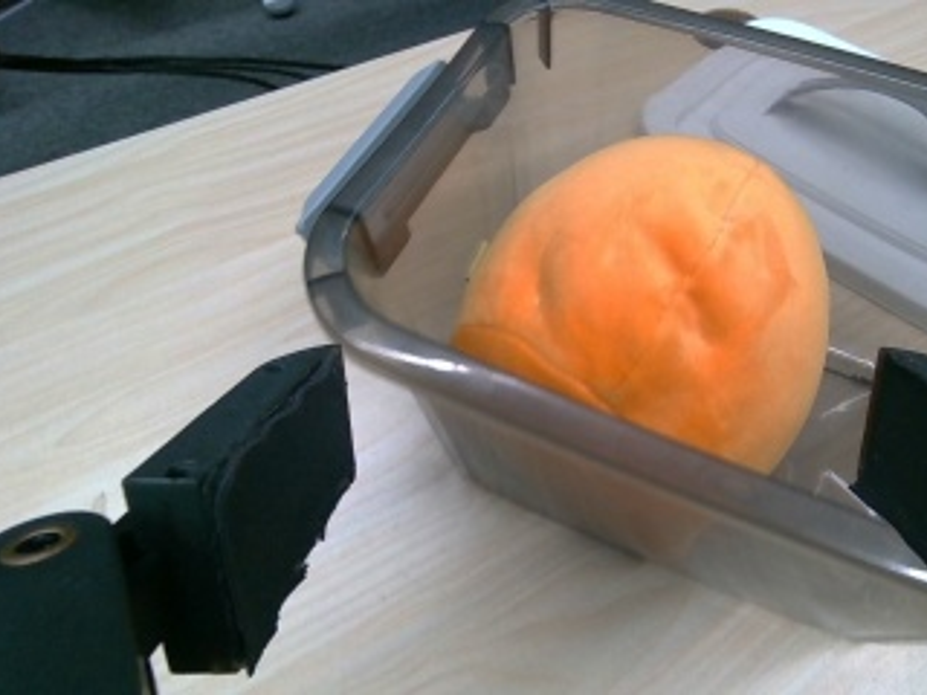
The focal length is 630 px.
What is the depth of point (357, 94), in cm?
38.7
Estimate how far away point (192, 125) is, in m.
0.369
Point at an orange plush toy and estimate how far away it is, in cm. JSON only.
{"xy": [647, 296], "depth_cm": 18.2}
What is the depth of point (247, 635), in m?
0.064
